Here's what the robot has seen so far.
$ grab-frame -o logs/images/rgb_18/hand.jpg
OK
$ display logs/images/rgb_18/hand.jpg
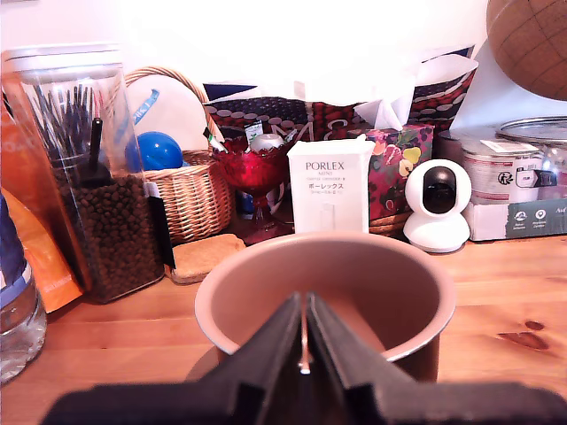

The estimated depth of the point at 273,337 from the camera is 99 millimetres.
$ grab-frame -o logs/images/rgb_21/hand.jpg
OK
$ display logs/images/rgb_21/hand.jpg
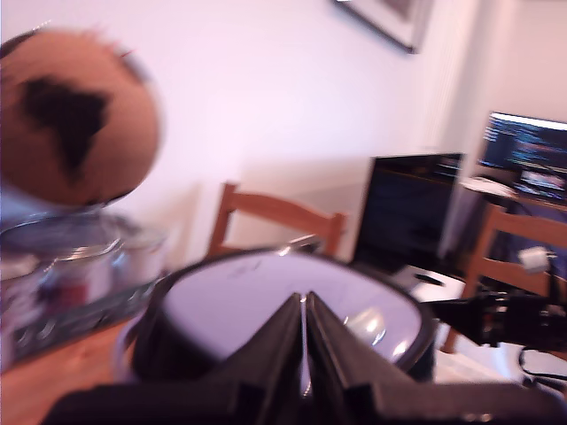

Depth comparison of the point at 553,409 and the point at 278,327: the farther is the point at 278,327.
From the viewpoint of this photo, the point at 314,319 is 110 millimetres away.
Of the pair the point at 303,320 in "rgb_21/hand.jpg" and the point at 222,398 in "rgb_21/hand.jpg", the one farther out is the point at 303,320 in "rgb_21/hand.jpg".
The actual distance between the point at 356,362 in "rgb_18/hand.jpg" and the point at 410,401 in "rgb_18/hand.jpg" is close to 33 millimetres.
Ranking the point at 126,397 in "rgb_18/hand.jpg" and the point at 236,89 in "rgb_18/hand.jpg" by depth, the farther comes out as the point at 236,89 in "rgb_18/hand.jpg".
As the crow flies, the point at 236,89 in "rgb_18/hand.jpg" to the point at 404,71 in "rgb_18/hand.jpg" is 221 millimetres.
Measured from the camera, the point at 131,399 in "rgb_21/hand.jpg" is 56 millimetres away.
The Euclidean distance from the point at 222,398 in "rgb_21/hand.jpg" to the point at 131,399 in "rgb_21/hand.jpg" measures 13 millimetres.
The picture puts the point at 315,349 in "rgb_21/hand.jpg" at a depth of 103 millimetres.
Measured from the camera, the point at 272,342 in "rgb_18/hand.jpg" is 96 millimetres away.
